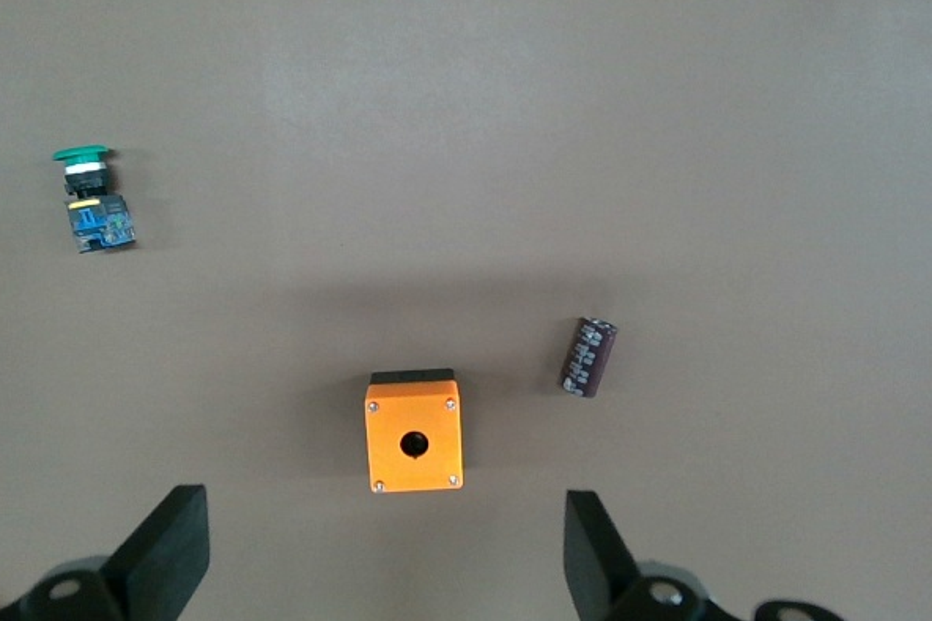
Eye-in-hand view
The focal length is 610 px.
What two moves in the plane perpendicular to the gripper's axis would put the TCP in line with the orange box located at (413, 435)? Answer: 0.1cm to the left, 9.8cm down.
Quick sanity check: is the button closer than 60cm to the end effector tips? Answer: Yes.
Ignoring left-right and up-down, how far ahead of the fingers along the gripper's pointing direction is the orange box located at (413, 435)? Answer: 31.0cm.
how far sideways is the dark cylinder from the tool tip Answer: 14.2cm to the right.
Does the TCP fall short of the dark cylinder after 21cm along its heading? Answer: Yes.
